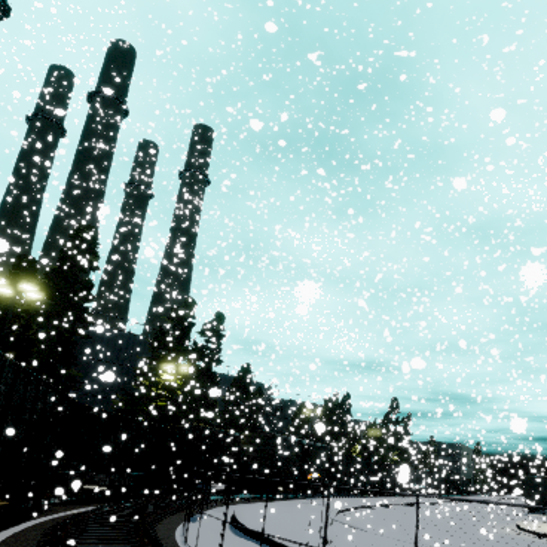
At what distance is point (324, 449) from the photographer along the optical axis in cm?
4439

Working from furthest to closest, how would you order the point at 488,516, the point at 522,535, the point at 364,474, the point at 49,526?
1. the point at 364,474
2. the point at 488,516
3. the point at 522,535
4. the point at 49,526

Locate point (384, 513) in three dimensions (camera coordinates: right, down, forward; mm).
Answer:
(8050, 17645, 31826)

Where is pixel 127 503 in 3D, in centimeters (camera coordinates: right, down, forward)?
(-663, 1077, 2207)

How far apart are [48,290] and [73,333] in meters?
3.80

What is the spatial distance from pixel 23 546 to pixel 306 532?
9.20m

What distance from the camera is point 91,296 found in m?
39.2

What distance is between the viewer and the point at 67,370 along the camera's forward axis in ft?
133

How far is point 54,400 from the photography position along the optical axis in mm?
18052

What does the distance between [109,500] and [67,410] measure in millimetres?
8560

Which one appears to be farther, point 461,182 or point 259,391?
point 259,391

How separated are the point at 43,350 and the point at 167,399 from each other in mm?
9506

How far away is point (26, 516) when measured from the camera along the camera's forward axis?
1728 cm

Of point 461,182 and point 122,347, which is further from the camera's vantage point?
point 122,347

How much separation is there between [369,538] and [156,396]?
27.5 meters

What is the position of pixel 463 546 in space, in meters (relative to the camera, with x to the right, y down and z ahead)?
(7.78, 11.32, 17.32)

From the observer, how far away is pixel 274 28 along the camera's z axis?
7297 millimetres

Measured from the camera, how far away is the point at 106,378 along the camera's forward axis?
4064 mm

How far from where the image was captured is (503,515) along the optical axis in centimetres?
3948

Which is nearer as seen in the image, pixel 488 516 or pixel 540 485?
pixel 488 516

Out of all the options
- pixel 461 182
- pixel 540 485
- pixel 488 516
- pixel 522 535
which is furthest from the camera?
pixel 540 485

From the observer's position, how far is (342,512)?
97.5 ft

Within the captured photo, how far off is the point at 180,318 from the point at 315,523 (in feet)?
84.9
